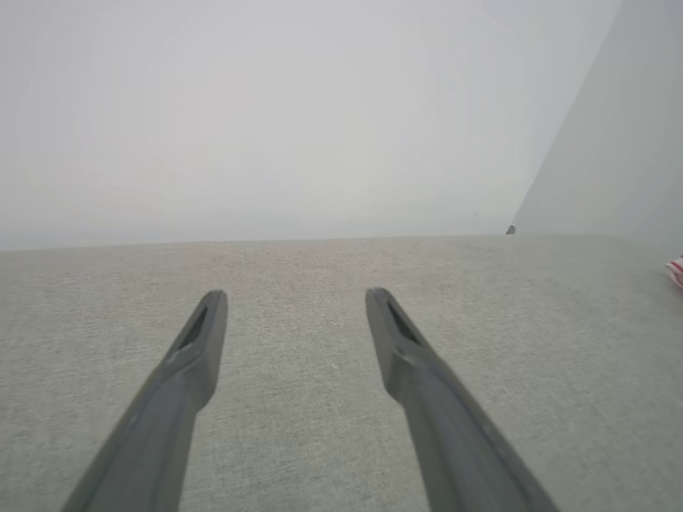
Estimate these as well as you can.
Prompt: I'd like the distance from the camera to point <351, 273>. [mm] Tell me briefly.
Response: The camera sees point <351, 273> at a depth of 305 mm.

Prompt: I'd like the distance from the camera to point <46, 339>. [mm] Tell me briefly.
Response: The camera sees point <46, 339> at a depth of 193 mm.

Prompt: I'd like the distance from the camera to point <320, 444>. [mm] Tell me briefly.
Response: The camera sees point <320, 444> at a depth of 180 mm.

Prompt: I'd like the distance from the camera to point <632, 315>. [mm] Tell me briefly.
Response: The camera sees point <632, 315> at a depth of 345 mm.

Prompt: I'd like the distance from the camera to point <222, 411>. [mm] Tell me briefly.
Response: The camera sees point <222, 411> at a depth of 182 mm.

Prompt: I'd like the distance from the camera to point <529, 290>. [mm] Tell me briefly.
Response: The camera sees point <529, 290> at a depth of 338 mm.

